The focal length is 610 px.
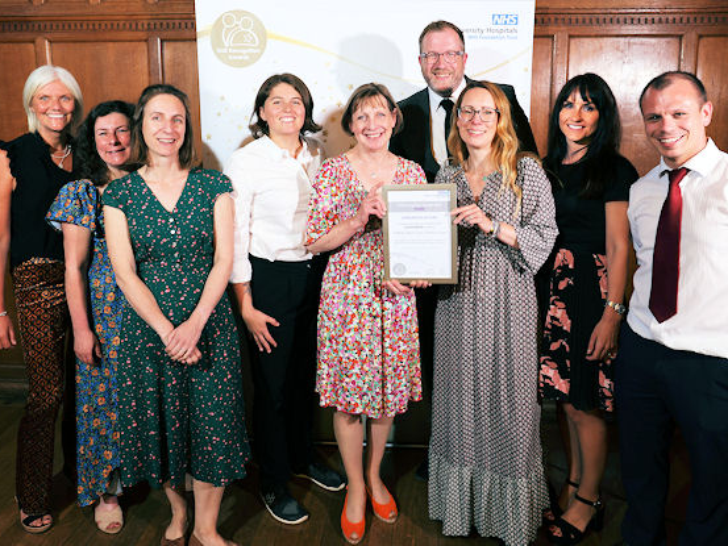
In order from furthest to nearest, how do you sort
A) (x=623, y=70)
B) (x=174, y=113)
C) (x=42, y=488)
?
(x=623, y=70) > (x=42, y=488) > (x=174, y=113)

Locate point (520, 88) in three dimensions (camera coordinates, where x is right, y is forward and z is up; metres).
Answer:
(0.76, 2.95, 0.89)

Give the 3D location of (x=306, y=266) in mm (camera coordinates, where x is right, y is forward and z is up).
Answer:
(-253, 2681, 29)

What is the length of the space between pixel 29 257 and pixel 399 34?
1.93 m

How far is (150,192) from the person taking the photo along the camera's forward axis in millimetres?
2159

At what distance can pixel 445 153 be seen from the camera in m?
2.98

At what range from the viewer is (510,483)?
2305mm

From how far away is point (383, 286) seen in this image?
2.37 m

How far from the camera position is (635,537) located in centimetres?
222

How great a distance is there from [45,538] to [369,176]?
200 cm

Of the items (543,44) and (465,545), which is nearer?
(465,545)

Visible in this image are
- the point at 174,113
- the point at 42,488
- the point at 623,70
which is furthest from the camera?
the point at 623,70

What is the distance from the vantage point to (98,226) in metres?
2.34

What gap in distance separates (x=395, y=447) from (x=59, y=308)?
5.95 feet

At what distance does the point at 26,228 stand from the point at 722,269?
2580 millimetres

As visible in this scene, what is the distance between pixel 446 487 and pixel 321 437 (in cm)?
115

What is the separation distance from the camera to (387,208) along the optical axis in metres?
2.16

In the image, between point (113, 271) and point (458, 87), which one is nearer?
point (113, 271)

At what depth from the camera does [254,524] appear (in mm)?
2658

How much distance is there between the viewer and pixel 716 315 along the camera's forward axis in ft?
6.20

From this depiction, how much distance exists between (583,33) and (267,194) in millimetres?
1928

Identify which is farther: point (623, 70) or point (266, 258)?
point (623, 70)

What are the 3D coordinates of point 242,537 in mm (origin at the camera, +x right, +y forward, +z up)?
(-504, 2560, -1101)
